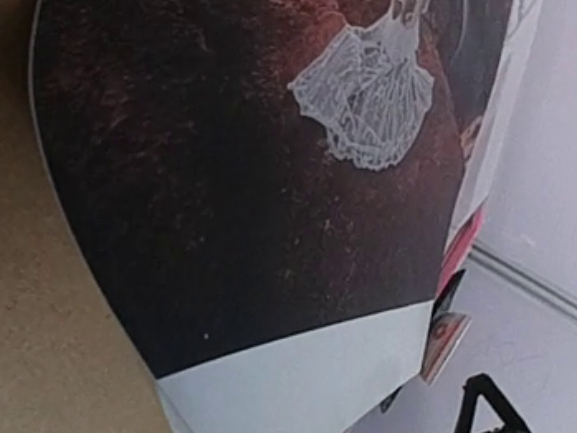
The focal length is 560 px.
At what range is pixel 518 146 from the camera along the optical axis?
753 mm

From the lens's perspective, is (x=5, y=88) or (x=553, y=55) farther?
(x=553, y=55)

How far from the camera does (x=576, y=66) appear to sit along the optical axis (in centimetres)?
58.0

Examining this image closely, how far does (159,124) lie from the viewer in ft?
0.442

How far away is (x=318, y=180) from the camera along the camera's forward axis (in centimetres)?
19.6

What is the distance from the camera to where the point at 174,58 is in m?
0.131

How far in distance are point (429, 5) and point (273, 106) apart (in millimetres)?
117

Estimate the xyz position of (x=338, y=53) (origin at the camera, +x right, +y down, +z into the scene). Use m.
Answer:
(0.017, -0.055, 0.185)

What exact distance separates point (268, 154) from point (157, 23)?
2.33 inches

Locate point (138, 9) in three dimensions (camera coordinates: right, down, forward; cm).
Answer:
(-3.3, -4.7, 11.8)

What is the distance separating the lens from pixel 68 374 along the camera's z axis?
160mm

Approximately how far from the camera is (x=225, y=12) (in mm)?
139

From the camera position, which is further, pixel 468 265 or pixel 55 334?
pixel 468 265

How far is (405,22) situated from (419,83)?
3.2cm

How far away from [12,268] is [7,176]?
26 mm

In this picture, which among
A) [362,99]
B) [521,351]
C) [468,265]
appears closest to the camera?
[362,99]

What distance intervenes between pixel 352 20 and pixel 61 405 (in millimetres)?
164

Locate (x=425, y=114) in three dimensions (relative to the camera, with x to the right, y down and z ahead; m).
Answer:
(0.065, -0.048, 0.256)

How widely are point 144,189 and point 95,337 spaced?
0.057 meters

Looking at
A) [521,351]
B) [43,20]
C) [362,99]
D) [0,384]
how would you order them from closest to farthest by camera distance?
[43,20]
[0,384]
[362,99]
[521,351]

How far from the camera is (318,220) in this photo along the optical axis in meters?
0.204

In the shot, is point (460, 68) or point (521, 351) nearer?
point (460, 68)

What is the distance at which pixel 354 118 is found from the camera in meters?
0.204
